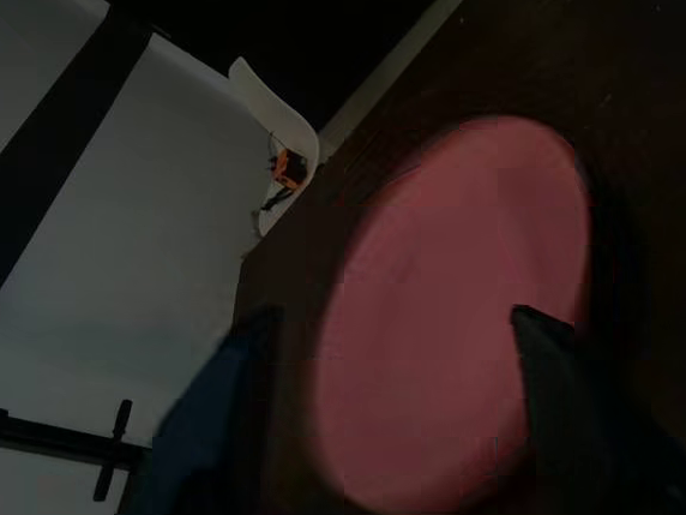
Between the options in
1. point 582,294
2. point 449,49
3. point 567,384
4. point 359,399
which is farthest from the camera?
point 449,49

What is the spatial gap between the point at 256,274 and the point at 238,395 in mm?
558

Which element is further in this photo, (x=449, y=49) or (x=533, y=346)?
(x=449, y=49)

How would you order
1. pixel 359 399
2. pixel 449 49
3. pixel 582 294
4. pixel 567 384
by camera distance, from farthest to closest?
pixel 449 49 > pixel 359 399 > pixel 582 294 > pixel 567 384

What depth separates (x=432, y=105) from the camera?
39.4 centimetres

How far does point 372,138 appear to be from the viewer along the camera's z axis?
48.0cm

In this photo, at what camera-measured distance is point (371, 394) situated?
27.1cm

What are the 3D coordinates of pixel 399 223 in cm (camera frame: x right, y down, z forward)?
(3.8, -2.2, 32.3)

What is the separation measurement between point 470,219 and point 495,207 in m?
0.019

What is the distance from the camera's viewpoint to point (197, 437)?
7.1 centimetres

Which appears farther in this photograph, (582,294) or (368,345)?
(368,345)

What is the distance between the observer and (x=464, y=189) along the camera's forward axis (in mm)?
273

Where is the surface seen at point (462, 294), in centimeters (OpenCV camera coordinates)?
(6.0, 1.9, 24.4)

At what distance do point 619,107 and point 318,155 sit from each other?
1.369 metres

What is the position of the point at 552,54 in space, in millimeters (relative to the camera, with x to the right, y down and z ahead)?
(123, -119, 284)

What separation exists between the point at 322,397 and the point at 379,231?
119 mm

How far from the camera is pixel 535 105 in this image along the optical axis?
0.910 feet

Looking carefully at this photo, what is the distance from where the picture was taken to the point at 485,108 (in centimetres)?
32.2

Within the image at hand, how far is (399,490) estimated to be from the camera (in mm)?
212

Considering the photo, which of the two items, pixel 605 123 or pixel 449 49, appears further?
pixel 449 49

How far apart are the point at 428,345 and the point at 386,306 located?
54mm

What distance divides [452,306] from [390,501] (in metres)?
0.096

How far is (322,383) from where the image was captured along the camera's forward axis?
1.040 feet
